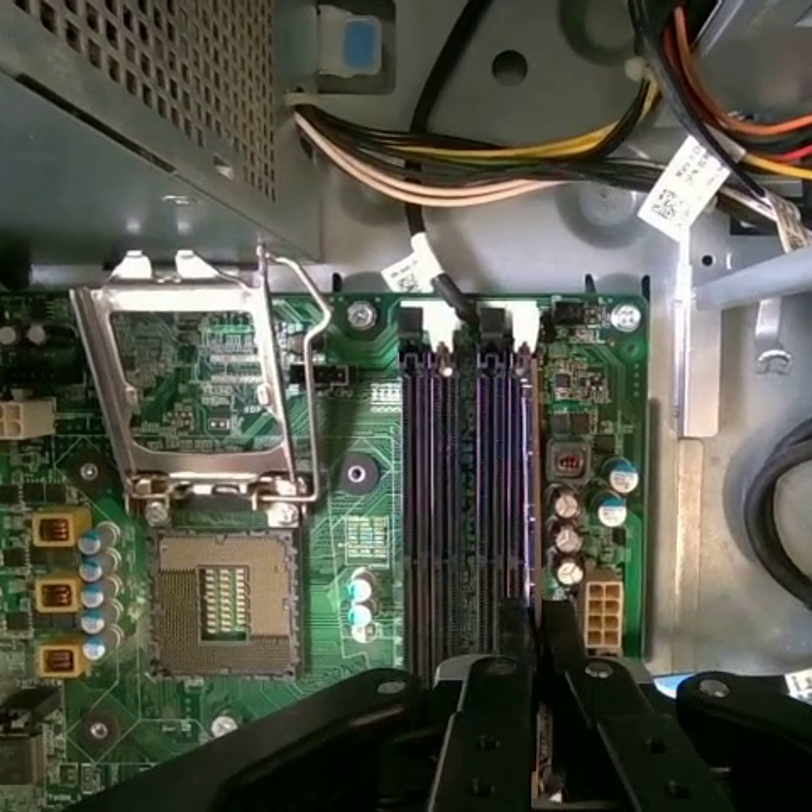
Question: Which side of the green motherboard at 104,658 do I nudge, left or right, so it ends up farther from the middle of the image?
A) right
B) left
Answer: A

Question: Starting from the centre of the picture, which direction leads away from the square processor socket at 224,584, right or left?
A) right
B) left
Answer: A

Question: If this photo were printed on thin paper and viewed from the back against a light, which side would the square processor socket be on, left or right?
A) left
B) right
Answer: B

